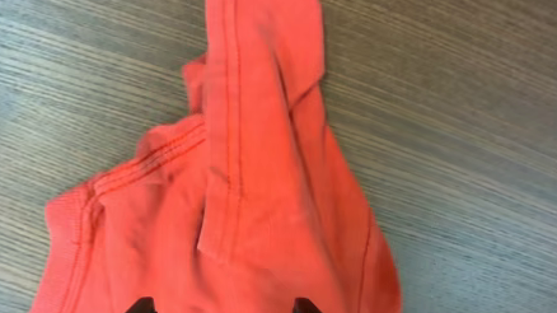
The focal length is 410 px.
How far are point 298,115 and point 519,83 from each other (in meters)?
0.13

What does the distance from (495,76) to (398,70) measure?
0.190 ft

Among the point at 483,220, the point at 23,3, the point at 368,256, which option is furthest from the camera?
the point at 483,220

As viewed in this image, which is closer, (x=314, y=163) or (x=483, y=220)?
(x=314, y=163)

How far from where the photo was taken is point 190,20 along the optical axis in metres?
0.21

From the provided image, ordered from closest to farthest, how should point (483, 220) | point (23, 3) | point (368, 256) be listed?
point (23, 3) < point (368, 256) < point (483, 220)

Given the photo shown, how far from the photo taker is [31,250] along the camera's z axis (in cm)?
20.1

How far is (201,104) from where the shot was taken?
0.693 feet

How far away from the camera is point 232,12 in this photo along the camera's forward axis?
209 millimetres

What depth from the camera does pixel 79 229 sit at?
0.674 ft

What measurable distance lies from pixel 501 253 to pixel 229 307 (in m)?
0.17

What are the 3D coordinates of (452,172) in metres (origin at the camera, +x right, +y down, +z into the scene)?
(0.098, 0.009, 0.249)

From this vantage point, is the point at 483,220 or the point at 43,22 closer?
the point at 43,22

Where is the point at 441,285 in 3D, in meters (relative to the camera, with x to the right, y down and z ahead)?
(0.096, 0.077, 0.254)

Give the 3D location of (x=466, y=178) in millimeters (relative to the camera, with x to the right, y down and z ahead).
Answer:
(107, 13, 252)

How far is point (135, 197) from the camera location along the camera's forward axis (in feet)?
0.67

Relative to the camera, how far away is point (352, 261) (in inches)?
9.15

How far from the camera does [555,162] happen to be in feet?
0.86

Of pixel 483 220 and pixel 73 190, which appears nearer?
pixel 73 190

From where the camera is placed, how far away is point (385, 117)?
0.24 m

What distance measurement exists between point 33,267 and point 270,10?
0.18 meters

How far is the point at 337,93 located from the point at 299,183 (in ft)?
0.18

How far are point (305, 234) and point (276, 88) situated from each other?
7.5 centimetres
